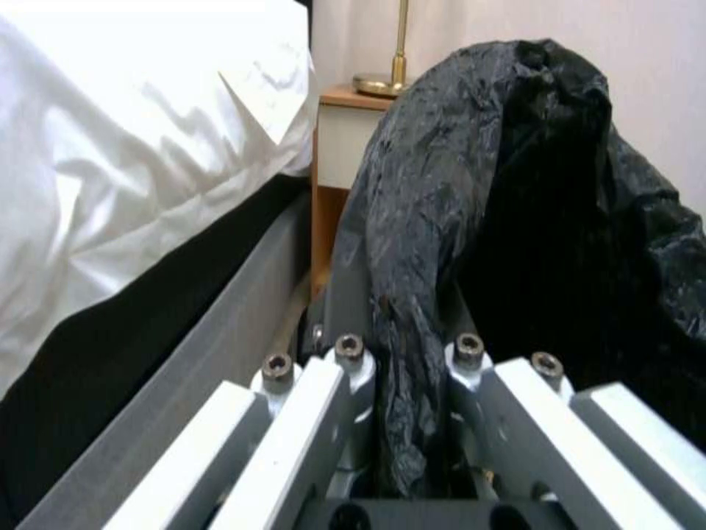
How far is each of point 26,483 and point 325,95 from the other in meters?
0.70

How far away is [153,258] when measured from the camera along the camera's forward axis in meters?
0.41

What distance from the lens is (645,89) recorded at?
0.97m

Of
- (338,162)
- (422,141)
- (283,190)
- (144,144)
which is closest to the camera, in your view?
(422,141)

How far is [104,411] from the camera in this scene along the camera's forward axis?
0.42m

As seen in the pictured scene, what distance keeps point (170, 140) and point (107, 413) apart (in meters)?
0.26

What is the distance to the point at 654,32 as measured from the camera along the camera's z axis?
925mm

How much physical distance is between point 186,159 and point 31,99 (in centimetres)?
17.1

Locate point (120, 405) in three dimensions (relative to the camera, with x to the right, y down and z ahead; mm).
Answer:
(-290, 135, 449)

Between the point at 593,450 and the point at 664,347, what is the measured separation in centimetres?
16.6

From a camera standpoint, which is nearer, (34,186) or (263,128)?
(34,186)

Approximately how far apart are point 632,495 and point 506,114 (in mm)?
118

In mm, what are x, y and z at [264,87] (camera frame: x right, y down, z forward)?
(-133, -201, 549)

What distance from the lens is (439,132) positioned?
127 millimetres

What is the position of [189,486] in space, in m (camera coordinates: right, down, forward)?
(-0.029, 0.030, 0.063)

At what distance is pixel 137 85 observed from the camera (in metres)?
0.37

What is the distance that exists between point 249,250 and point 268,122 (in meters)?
0.30

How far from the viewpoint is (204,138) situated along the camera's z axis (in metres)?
0.47

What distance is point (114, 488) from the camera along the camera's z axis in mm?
404

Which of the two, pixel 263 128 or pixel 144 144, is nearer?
pixel 144 144

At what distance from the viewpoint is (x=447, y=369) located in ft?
0.31

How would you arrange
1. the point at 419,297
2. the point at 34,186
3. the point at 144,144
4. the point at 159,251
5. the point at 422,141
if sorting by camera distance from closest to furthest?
the point at 419,297
the point at 422,141
the point at 34,186
the point at 144,144
the point at 159,251
